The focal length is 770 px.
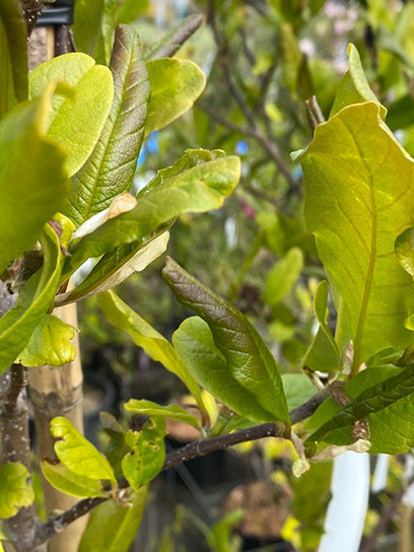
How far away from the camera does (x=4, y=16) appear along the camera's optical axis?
0.85ft

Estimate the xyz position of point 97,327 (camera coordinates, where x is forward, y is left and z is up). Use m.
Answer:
(2.17, 0.31, -0.15)

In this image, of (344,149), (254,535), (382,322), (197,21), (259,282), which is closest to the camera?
(344,149)

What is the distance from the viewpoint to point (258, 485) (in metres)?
2.11

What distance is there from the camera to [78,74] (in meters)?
0.31

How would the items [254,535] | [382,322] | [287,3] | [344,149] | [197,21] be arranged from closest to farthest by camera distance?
[344,149], [382,322], [197,21], [287,3], [254,535]

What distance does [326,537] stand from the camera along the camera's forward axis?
0.60 m

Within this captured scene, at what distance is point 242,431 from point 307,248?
0.57 metres

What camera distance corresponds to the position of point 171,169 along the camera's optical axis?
347 mm

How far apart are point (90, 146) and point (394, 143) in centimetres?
12

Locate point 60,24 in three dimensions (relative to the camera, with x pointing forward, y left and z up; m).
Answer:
(0.41, 0.08, 0.14)

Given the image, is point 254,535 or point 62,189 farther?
point 254,535

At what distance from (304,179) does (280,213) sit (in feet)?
2.31

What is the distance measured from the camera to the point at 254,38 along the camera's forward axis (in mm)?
3739

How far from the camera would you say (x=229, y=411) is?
0.45 metres

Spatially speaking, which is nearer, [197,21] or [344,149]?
[344,149]

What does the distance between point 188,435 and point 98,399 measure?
0.33m

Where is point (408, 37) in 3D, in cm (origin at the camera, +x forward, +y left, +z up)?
(87, -22, 27)

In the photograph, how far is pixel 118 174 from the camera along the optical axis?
1.09 ft

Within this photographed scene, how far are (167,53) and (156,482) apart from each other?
178 centimetres

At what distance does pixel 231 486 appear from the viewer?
2.20 meters

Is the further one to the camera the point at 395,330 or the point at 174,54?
the point at 174,54

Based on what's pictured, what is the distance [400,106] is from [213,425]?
0.61 metres
